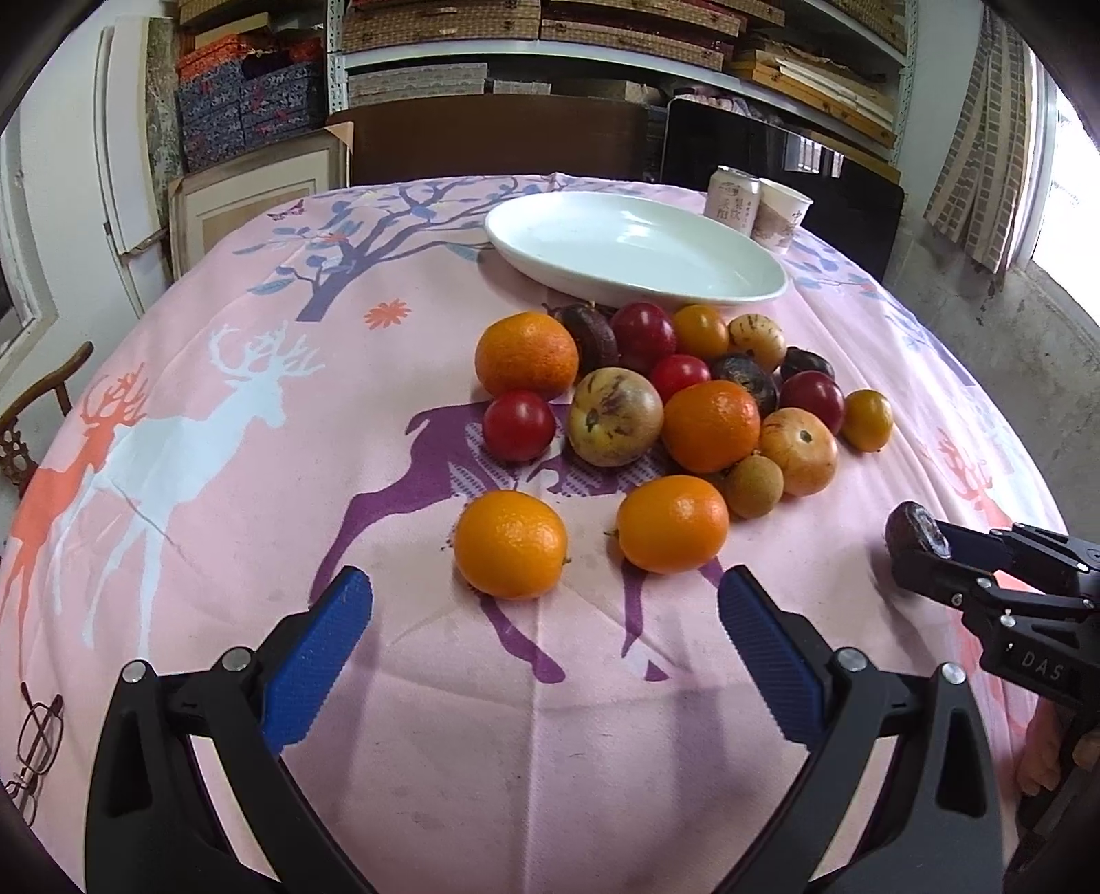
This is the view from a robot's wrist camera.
Question: A vertical partition drawn in the image halfway between the red fruit at (517, 426) and the large orange at (712, 420) splits the picture in two. Which part holds the red fruit at (517, 426): right or left?
Answer: Left.

Question: After releasing the pale round fruit at (796, 439), which way in the camera image should the wrist move to get to the red fruit at (517, 426), left or right?
Answer: Left.

Question: Cutting the print down the middle and keeping only the left piece, would you still have most of the pale round fruit at (796, 439)?
Answer: No.

